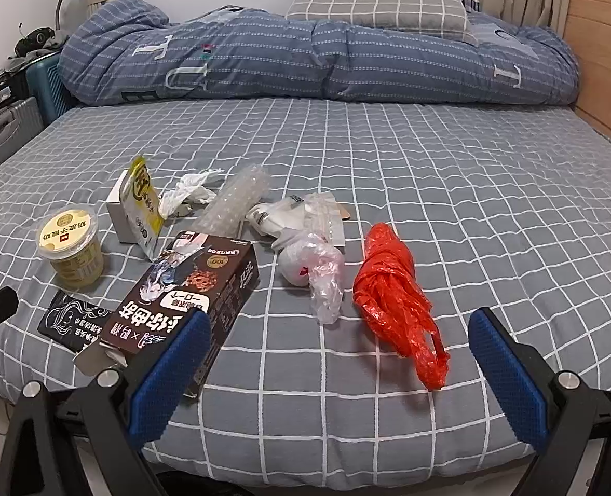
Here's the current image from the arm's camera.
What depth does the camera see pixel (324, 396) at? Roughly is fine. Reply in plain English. It's 0.23 m away.
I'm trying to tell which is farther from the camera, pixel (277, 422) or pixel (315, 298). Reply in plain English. Pixel (315, 298) is the more distant one.
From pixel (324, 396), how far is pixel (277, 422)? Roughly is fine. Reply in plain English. 0.04 m
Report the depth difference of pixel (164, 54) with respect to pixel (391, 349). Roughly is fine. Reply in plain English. Roughly 0.51 m farther from the camera.
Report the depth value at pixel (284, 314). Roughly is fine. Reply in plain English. I'd estimate 0.29 m.
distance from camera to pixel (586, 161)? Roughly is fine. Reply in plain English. Somewhere near 0.56 m.
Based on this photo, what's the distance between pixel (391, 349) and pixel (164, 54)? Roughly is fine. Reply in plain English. ~0.98 m
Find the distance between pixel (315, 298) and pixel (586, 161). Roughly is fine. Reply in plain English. About 0.79 m apart.
